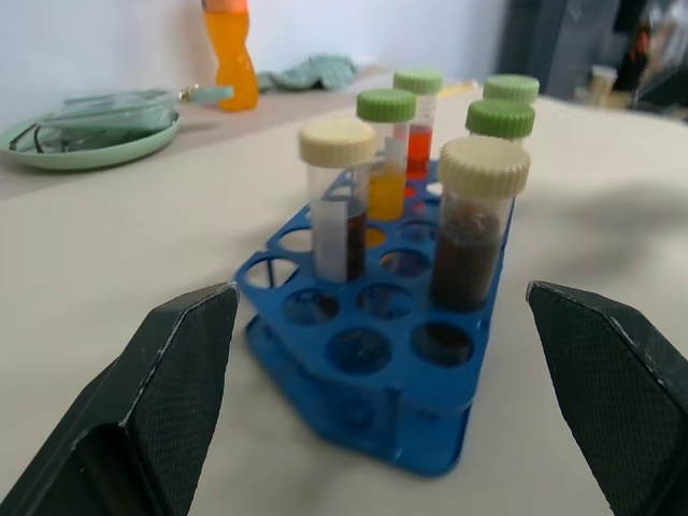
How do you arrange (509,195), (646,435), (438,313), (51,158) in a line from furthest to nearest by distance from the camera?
1. (51,158)
2. (438,313)
3. (509,195)
4. (646,435)

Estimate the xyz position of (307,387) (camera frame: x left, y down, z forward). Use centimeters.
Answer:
(1.7, 6.1, 20.4)

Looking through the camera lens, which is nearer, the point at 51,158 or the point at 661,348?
the point at 661,348

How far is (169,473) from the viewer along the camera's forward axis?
0.215 ft

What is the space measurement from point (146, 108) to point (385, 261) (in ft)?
1.255

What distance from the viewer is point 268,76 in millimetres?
726

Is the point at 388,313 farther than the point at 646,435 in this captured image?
Yes

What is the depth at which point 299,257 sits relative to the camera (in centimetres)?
22.9

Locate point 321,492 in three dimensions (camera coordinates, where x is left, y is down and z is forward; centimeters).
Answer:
(0.8, 9.3, 16.8)

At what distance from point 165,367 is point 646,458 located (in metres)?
0.075

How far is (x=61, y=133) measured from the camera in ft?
1.505

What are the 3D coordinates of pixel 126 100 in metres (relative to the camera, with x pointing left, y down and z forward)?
(0.256, -0.190, 0.498)

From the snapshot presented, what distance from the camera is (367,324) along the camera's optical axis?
18.4cm

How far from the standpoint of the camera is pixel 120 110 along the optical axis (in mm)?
463

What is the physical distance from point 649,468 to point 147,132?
20.93 inches

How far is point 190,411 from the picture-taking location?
0.242 feet

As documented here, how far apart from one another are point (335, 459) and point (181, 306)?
0.129 meters

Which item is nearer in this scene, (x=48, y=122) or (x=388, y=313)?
(x=388, y=313)

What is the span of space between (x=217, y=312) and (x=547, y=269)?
0.882ft

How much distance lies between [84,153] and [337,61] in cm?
50.9

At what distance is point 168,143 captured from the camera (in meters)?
0.534

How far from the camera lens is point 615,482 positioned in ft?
0.231

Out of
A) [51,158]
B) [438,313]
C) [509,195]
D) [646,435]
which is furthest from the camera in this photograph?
[51,158]
